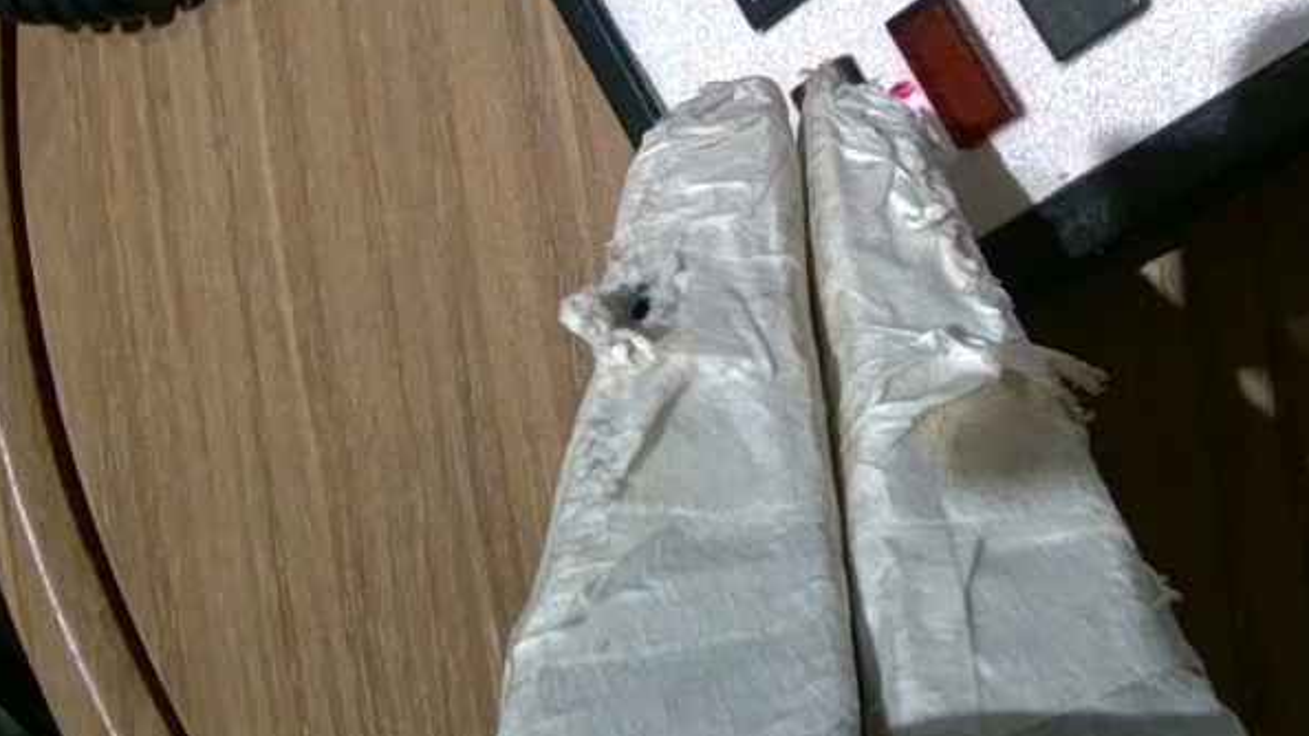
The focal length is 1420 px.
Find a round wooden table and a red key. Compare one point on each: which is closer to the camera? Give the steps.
Round wooden table: at (311, 338), depth ≈ 21.9 cm
Red key: at (950, 65), depth ≈ 13.6 cm
Compare the depths: 13.6 < 21.9
Answer: red key
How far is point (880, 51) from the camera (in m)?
0.141
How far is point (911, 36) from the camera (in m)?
0.138
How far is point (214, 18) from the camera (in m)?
0.224
